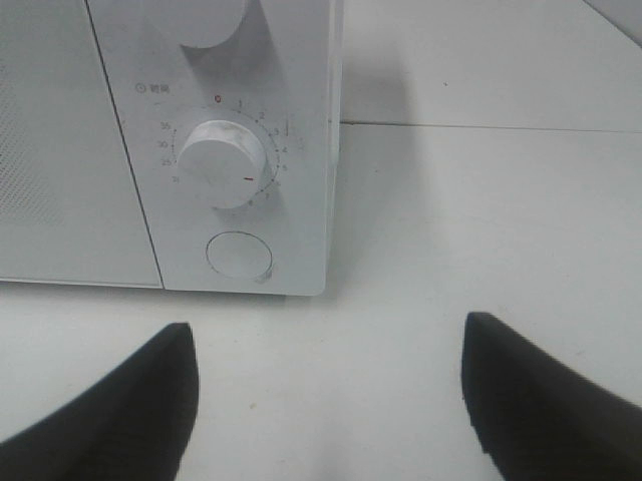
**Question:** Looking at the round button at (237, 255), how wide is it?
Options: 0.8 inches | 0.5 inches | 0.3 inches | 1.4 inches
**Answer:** 1.4 inches

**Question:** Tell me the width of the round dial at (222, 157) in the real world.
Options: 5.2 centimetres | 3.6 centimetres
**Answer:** 3.6 centimetres

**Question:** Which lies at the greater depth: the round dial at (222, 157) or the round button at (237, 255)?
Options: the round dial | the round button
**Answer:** the round button

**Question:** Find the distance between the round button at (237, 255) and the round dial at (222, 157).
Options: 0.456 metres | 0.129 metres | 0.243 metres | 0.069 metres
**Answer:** 0.069 metres

